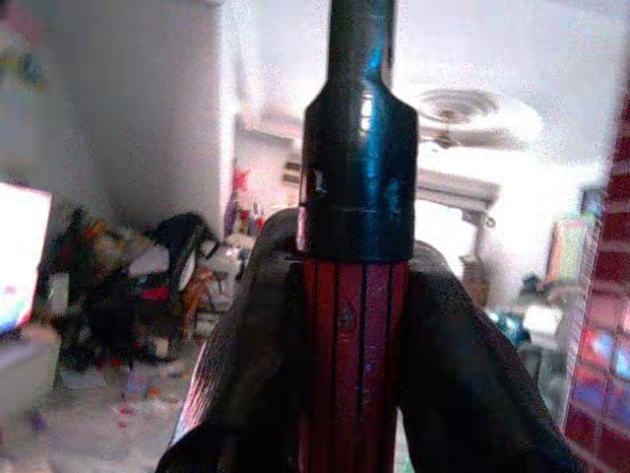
Measured from the camera, the point at (296, 310) is 6.7 cm away.
The point at (341, 182) is at a depth of 6.5 cm.
The estimated depth of the point at (394, 311) from the camera is 6.9 cm.
